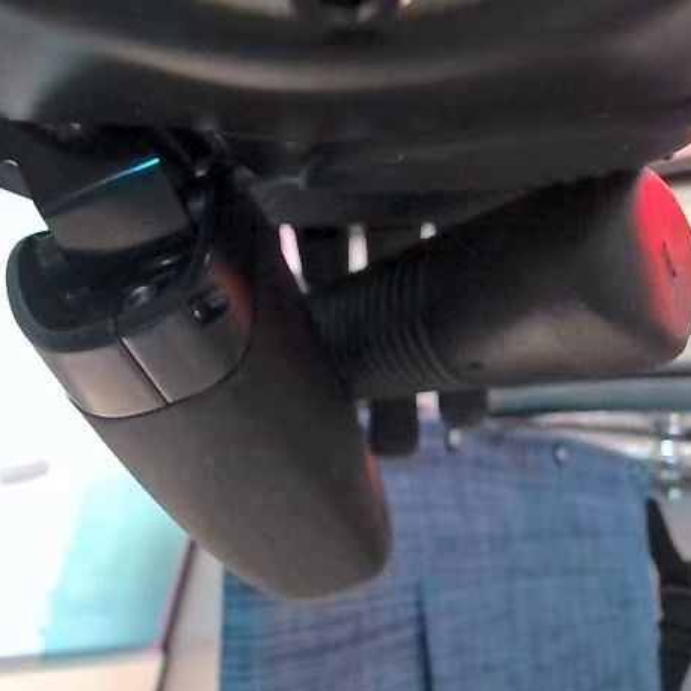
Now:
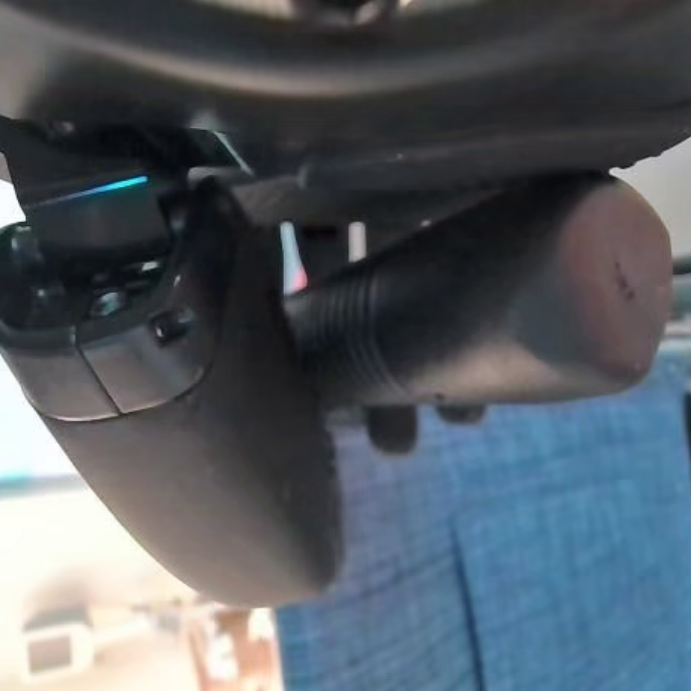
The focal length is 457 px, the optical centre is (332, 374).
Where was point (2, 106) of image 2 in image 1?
on the gripper
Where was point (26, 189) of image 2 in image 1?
on the gripper
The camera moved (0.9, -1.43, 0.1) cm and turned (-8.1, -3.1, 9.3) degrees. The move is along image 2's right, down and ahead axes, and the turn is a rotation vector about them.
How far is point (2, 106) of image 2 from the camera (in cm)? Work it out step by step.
Same point in image 1: it moves with the camera, so can't triangulate
Estimated depth: about 4.5 cm
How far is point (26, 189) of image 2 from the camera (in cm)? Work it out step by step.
Same point in image 1: it moves with the camera, so can't triangulate
Estimated depth: about 4.9 cm
